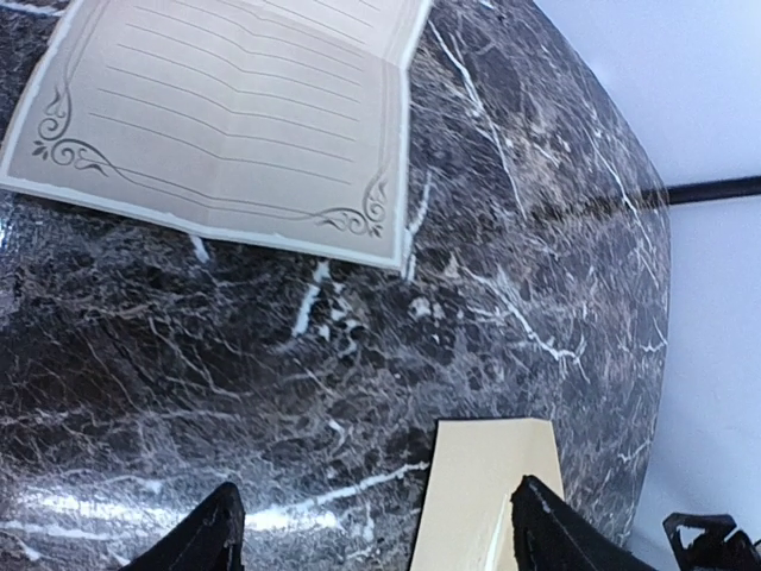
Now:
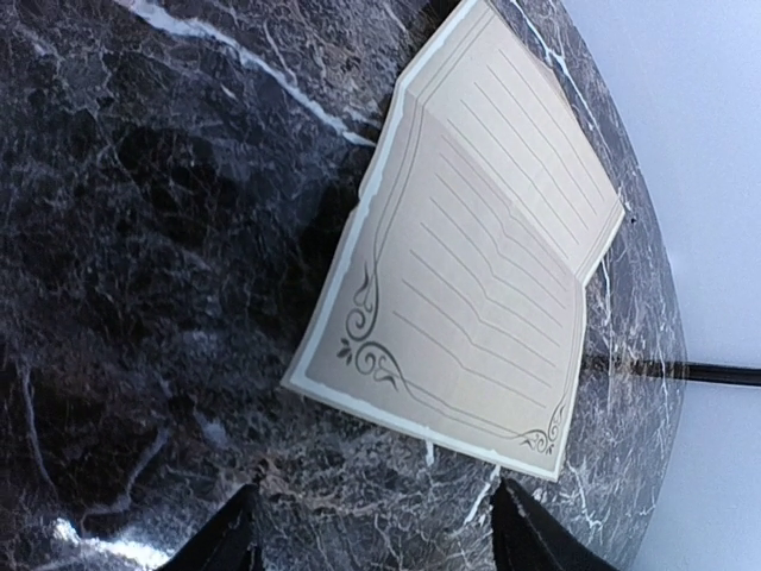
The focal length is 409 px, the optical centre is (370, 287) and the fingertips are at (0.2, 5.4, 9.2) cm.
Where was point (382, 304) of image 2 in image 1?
[75, 109]
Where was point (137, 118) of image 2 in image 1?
out of view
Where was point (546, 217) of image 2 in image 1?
[312, 10]
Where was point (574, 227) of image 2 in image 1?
[359, 12]
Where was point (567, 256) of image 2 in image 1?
[360, 40]
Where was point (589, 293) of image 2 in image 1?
[428, 80]
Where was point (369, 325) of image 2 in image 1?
[62, 127]
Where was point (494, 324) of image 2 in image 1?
[249, 111]
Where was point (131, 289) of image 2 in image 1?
out of view
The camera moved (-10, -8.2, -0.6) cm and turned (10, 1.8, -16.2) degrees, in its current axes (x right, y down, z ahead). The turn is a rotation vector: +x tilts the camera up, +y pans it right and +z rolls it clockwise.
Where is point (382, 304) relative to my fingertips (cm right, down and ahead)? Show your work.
Match in image 1: (75, 109)
Lens distortion: too large to triangulate
Estimated depth ≈ 13.3 cm
Right of the camera = (x - centre x) · depth / focal length = (382 - 370) · 13.3 / 409 = 0.4 cm
Down from the camera = (y - centre y) · depth / focal length = (304 - 287) · 13.3 / 409 = 0.6 cm
Offset = (right, down, depth) - fingertips = (0.4, 0.6, 13.3) - (0.2, 5.4, 9.2) = (0.2, -4.8, 4.1) cm
Between the fingers? no
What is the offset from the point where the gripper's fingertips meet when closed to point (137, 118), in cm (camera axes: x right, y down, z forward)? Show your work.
Match in image 1: out of view, so can't triangulate
Estimated depth ≈ 9.7 cm
Right of the camera ≈ -6.7 cm
Down from the camera ≈ -4.8 cm
Offset = (right, down, depth) - fingertips = (-6.7, -4.8, 9.7) - (0.2, 5.4, 9.2) = (-6.9, -10.2, 0.5) cm
Between the fingers? no
